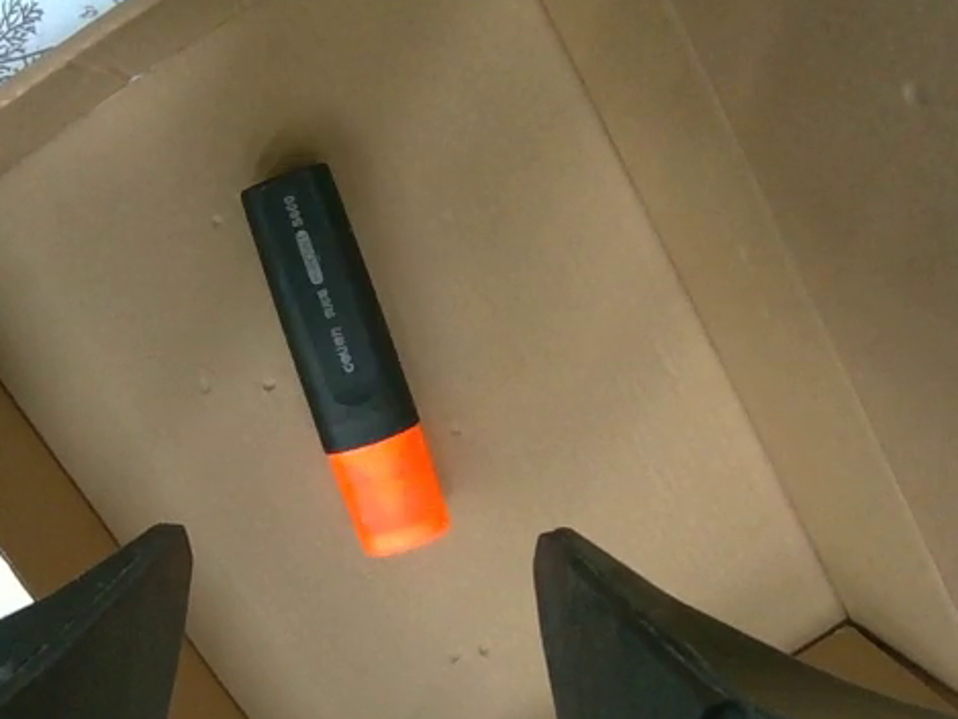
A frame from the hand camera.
Question: So is the box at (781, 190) left of the fingers, or right of them? Answer in JSON.
Answer: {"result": "right"}

Question: Estimate how much forward motion is left before the fingertips draw even with the box. Report lengths in cm. Answer in JSON.
Answer: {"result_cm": 6.8}

